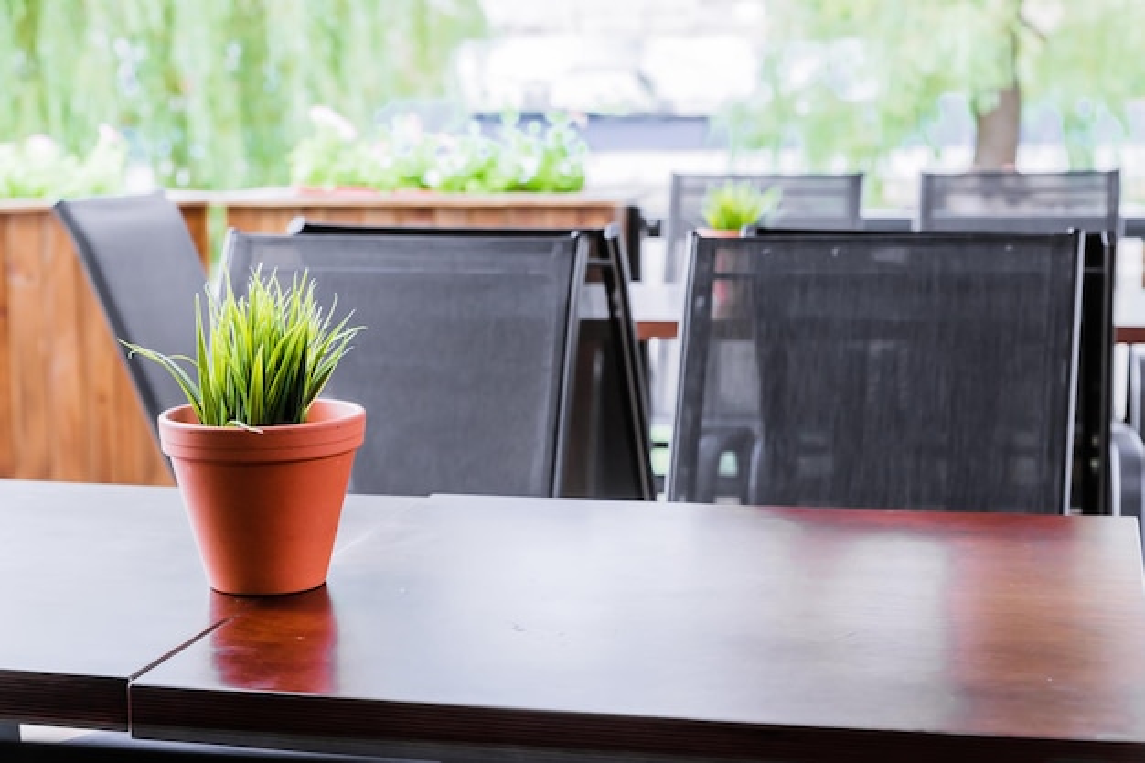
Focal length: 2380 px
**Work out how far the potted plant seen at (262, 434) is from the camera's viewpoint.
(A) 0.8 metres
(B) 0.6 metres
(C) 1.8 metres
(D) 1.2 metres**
(C) 1.8 metres

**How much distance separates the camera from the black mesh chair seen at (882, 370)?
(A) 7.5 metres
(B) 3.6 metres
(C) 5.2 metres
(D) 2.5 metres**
(D) 2.5 metres

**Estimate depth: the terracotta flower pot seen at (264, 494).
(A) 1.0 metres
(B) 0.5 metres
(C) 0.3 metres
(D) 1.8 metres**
(D) 1.8 metres

